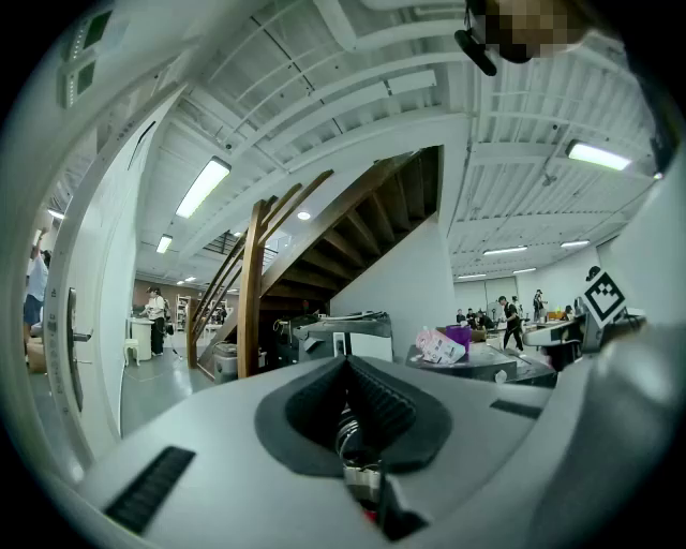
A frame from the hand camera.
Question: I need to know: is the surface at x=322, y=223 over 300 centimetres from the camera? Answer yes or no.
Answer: No.

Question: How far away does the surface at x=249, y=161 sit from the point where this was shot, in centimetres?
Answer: Close to 129.0 centimetres.

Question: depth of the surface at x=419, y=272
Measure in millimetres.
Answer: 2058 millimetres.

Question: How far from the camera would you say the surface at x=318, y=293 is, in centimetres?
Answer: About 234.1 centimetres.

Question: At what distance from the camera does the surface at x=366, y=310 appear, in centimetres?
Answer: I'd estimate 225.0 centimetres.

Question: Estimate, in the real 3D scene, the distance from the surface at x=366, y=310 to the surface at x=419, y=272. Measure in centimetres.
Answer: Roughly 90.5 centimetres.

